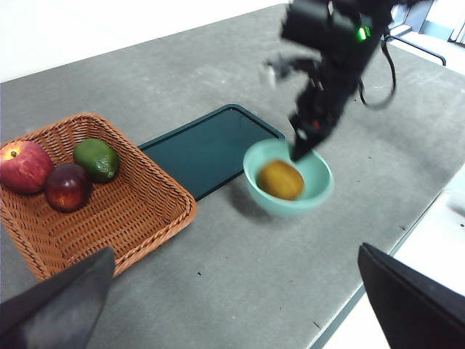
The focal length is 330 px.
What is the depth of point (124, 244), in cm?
44.7
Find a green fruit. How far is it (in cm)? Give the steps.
Pixel: (96, 159)
Edges: (82, 141), (113, 176)
Size in the image = √((113 − 82)² + (176 − 141)²) = 47 px
Real size ≈ 7.5 cm
Distance = focal length × real size / size in the image = 330 × 7.5 / 47 = 52.7 cm
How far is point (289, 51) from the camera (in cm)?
91.9
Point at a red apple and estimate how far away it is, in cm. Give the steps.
Pixel: (25, 165)
Edges: (27, 141), (27, 194)
Size in the image = 194 − 141 = 53 px
Real size ≈ 7.5 cm
Distance = focal length × real size / size in the image = 330 × 7.5 / 53 = 46.7 cm
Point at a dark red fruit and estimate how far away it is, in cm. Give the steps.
Pixel: (67, 187)
Edges: (57, 167), (78, 209)
Size in the image = √((78 − 57)² + (209 − 167)²) = 47 px
Real size ≈ 6.4 cm
Distance = focal length × real size / size in the image = 330 × 6.4 / 47 = 44.9 cm
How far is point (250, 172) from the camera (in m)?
0.490
